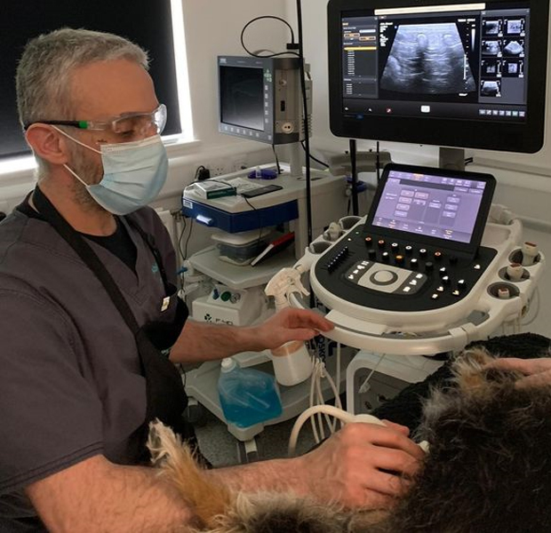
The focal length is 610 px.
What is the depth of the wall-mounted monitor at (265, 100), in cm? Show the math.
Opposite edges: (260, 56), (260, 142)
Real size ≈ 30.4 cm
Size in the image = 142 - 56 = 86 px
Depth = focal length * real size / size in the image = 610 * 30.4 / 86 = 215.6 cm
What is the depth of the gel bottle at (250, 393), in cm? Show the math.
Opposite edges: (234, 358), (234, 425)
Real size ≈ 24.7 cm
Size in the image = 425 - 358 = 67 px
Depth = focal length * real size / size in the image = 610 * 24.7 / 67 = 224.9 cm
